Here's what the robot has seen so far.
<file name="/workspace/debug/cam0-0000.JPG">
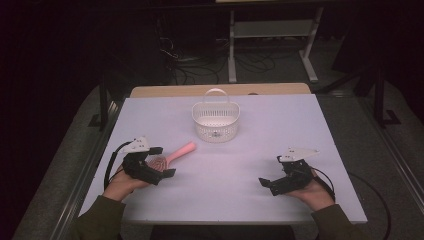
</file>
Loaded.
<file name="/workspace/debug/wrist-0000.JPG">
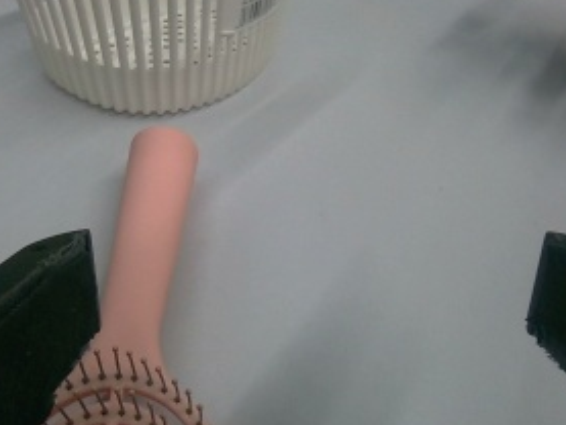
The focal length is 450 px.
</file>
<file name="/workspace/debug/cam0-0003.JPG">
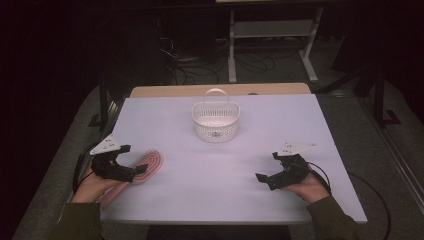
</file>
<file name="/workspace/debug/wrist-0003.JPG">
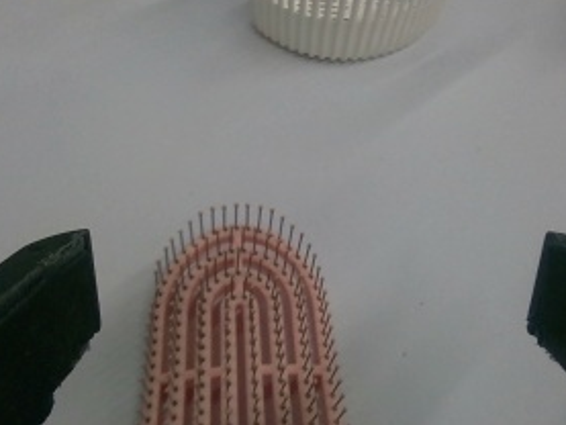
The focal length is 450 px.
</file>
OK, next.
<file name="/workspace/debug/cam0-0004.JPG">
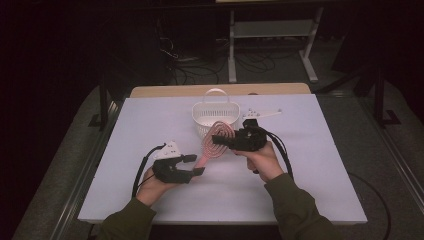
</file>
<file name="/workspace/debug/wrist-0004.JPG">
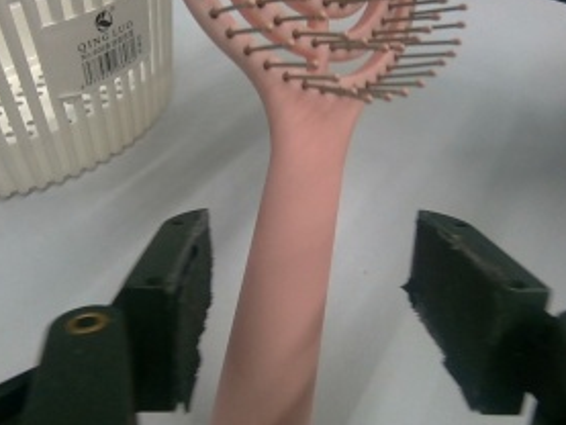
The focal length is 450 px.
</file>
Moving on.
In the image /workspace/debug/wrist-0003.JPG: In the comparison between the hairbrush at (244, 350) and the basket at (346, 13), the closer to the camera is the hairbrush.
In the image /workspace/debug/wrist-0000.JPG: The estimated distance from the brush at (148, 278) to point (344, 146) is 13.9 cm.
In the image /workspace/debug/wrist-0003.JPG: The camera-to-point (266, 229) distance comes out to 21.8 cm.
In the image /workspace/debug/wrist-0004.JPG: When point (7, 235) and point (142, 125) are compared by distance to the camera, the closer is point (7, 235).
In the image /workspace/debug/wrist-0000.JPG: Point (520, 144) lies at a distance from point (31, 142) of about 28.2 cm.
